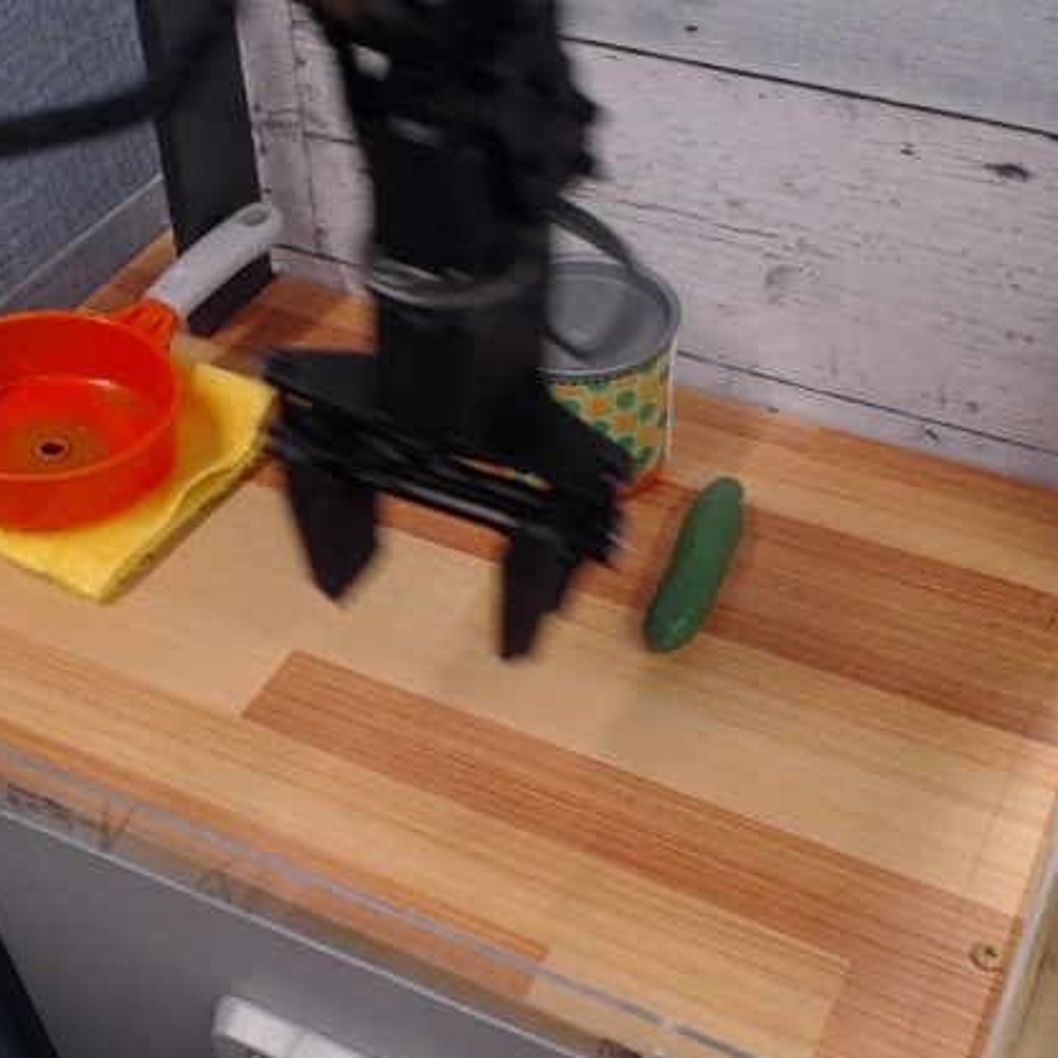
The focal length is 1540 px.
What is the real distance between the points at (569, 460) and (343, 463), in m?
0.066
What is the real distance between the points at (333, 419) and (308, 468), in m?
0.014
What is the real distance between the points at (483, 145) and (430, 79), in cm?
3.1
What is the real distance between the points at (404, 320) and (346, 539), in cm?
8.3
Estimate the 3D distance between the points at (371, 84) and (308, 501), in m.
0.112
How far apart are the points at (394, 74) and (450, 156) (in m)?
0.035
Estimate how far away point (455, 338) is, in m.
0.352
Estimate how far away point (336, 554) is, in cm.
41.7
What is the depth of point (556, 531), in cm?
37.5
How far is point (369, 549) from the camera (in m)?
0.439
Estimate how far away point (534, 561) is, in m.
0.384
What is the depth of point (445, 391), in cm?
36.4
